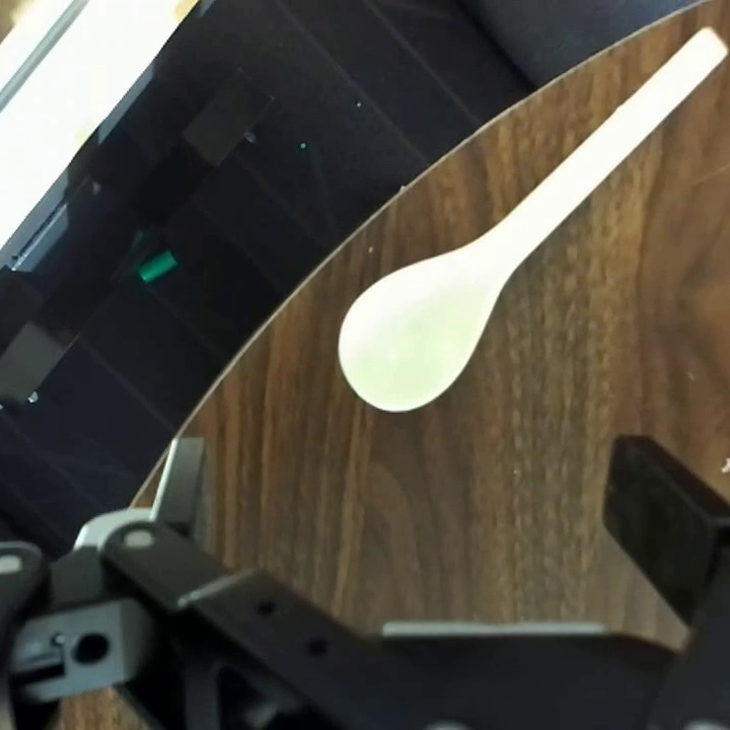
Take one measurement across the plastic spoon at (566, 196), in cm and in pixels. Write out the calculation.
Physical size ≈ 15.1 cm
Endpoints: (351, 389), (727, 54)
Apparent size = √((727 − 351)² + (389 − 54)²) = 504 px
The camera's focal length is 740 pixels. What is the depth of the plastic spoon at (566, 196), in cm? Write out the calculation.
Depth = focal length × physical size / apparent size = 740 × 15.1 / 504 = 22.2 cm
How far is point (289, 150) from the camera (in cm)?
130.2
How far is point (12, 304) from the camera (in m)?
1.291
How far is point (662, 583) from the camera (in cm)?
13.7
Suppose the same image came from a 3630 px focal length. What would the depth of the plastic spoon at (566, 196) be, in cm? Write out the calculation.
Depth = focal length × physical size / apparent size = 3630 × 15.1 / 504 = 108.8 cm
